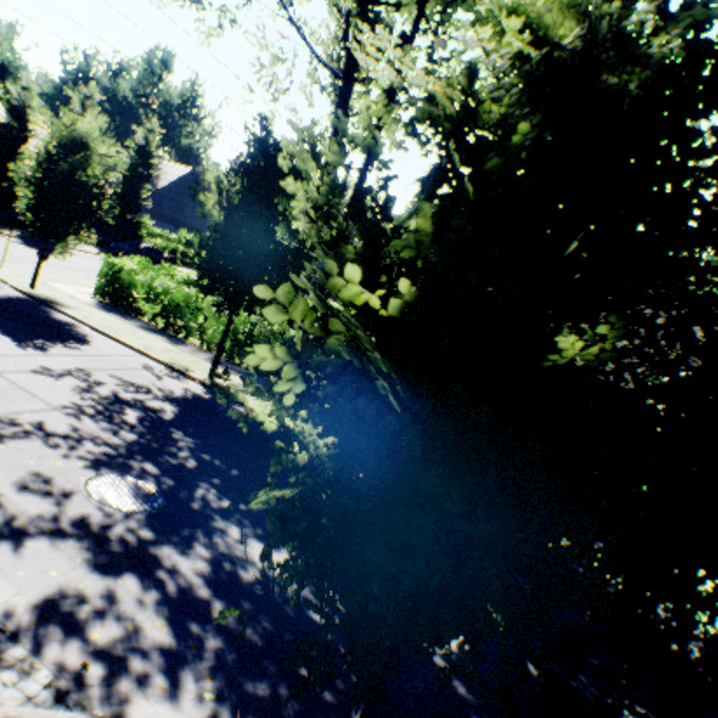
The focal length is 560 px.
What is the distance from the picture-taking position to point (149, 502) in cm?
803

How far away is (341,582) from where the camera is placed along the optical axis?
9.32 feet

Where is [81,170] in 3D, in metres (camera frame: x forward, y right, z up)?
(16.31, -8.76, 5.96)

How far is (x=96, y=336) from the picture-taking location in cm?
1577

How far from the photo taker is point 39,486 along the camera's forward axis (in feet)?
23.8

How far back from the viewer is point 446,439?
3.32 metres

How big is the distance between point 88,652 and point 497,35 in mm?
5820

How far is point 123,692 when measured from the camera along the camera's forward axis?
487cm

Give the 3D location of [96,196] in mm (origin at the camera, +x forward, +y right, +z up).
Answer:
(17114, -8614, 5349)

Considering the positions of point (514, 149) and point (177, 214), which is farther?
point (177, 214)

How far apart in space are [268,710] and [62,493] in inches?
156

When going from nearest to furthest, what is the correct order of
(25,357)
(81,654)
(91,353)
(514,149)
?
(514,149)
(81,654)
(25,357)
(91,353)

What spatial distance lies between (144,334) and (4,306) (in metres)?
4.21

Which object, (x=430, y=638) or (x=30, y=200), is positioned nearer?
(x=430, y=638)

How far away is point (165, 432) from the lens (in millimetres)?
10793

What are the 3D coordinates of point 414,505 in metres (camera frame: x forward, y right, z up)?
(3.44, 0.31, -0.85)

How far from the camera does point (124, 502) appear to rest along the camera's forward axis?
7.76 m

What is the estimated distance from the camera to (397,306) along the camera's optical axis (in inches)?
101

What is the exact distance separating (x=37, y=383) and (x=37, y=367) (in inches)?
40.0

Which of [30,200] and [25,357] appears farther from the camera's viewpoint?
[30,200]

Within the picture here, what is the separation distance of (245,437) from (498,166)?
34.7 ft

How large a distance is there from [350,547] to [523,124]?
2.29 m

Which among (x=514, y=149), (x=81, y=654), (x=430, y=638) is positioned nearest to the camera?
(x=514, y=149)
